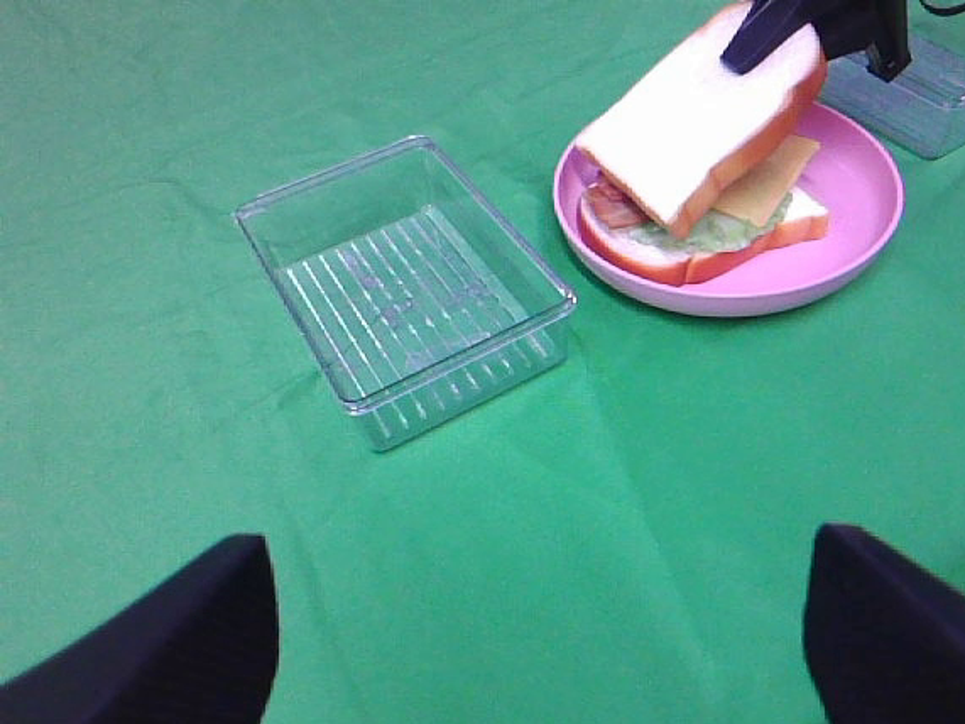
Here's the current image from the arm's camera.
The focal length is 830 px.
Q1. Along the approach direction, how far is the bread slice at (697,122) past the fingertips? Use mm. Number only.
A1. 380

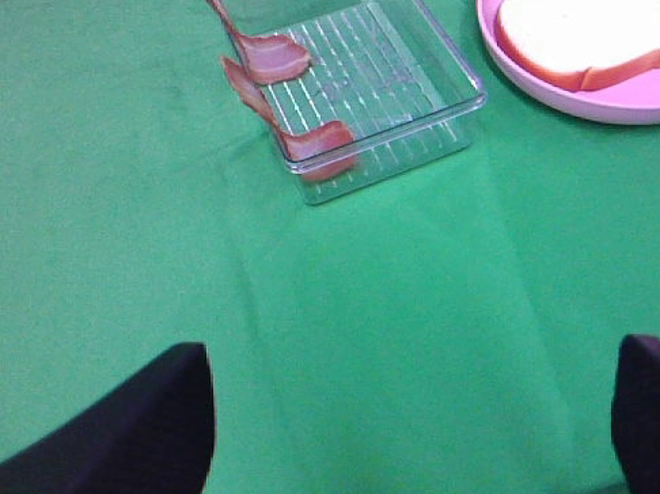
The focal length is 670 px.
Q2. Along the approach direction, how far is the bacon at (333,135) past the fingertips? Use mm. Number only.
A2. 340

